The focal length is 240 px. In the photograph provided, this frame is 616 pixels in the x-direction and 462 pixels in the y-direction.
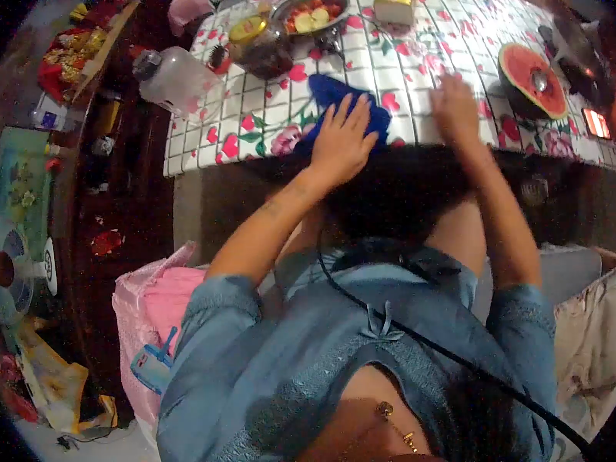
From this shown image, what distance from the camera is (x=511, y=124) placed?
0.997 ft

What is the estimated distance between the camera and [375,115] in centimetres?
38.1

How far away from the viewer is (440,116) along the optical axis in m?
0.313

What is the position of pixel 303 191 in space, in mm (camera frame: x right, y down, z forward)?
(-7, -59, 358)

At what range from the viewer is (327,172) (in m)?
0.370

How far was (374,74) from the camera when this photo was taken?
1.284 ft

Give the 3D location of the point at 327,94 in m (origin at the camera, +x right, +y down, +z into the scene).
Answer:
(0.035, -0.270, 0.413)

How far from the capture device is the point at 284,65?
17.32 inches

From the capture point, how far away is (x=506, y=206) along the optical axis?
253 mm

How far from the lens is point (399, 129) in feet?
1.230

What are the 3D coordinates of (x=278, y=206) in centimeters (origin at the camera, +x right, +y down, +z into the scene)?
(-4.5, -3.7, 35.0)

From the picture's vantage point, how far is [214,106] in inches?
19.40
